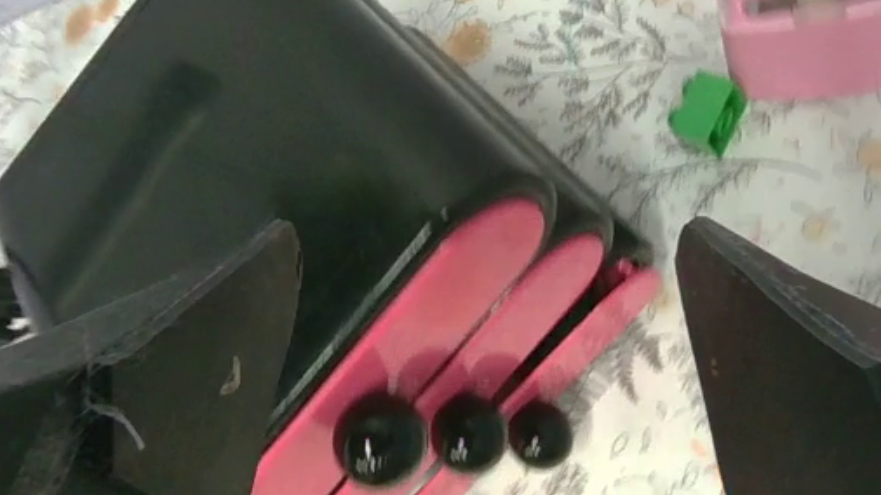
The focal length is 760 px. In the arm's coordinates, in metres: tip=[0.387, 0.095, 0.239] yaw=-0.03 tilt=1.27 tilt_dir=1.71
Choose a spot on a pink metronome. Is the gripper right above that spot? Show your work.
Pink metronome: at (829, 30)
Where the gripper would land: (742, 339)
Error right in the picture ≈ 0.061 m
Error up in the picture ≈ 0.116 m
Picture right, in the arm's axes = (cos(yaw), sin(yaw)) = (cos(-0.03), sin(-0.03)) = (1.000, -0.030)
Picture up, in the arm's axes = (-sin(yaw), cos(yaw)) = (0.030, 1.000)
Move = error right × picture right + error up × picture up = 0.061 × (1.000, -0.030) + 0.116 × (0.030, 1.000) = (0.064, 0.114) m
New position = tip + move = (0.387, 0.095) + (0.064, 0.114) = (0.451, 0.209) m
Length of the move = √(0.064² + 0.114²) = 0.131 m
Lined up (within 0.02 m)? 0.131 ≥ 0.02, so no
